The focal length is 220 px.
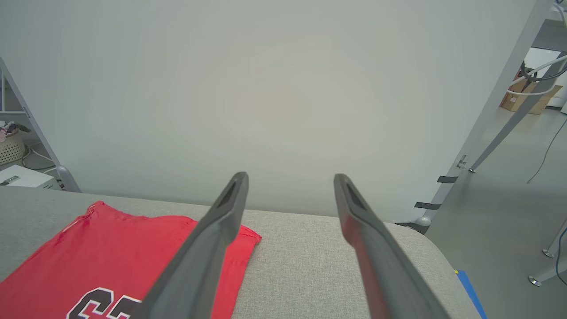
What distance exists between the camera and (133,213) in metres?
0.416

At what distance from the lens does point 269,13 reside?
39.8 cm

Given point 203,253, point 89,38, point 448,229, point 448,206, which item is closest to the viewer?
point 203,253

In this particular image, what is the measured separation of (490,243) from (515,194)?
54.3 centimetres

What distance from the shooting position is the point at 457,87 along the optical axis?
0.418 meters

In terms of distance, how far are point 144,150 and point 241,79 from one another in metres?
0.378

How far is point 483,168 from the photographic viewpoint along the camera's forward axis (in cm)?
145.4

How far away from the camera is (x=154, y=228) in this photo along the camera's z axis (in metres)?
0.379

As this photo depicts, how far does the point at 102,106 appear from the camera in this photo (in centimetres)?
56.6

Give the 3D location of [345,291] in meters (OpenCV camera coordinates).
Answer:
(0.090, 0.190, 0.307)

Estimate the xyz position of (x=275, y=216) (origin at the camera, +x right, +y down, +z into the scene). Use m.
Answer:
(-0.014, 0.118, 0.444)

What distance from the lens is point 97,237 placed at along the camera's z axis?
0.352 m

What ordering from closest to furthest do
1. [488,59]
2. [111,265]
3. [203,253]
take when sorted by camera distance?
[203,253] < [111,265] < [488,59]

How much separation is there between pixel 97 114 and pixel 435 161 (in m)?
0.880

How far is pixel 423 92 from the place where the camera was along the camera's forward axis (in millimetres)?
433

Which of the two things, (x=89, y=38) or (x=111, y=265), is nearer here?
(x=111, y=265)

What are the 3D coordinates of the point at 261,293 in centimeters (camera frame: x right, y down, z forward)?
(-2.9, 18.4, 29.6)

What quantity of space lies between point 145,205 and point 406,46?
59.1 cm

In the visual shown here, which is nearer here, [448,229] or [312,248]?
[312,248]

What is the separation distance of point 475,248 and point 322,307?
1.035 meters

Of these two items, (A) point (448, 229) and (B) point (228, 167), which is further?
(A) point (448, 229)

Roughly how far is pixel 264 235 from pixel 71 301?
0.275 metres

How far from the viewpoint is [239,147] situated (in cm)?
57.1
